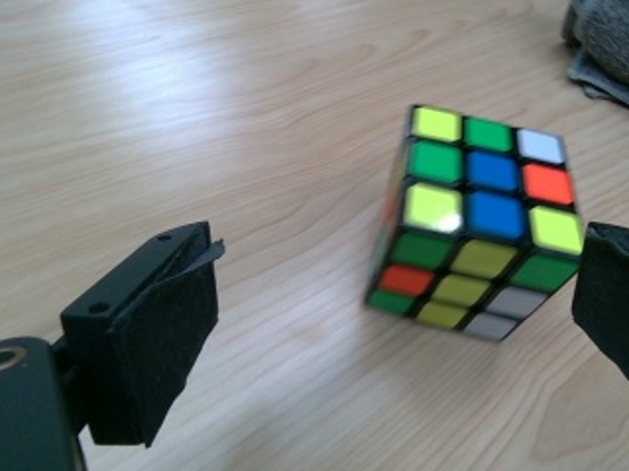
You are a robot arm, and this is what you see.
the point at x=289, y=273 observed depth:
169mm
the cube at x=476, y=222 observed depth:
117mm
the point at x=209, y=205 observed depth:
187mm
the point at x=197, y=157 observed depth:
203mm
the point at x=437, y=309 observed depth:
149mm
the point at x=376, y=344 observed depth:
154mm
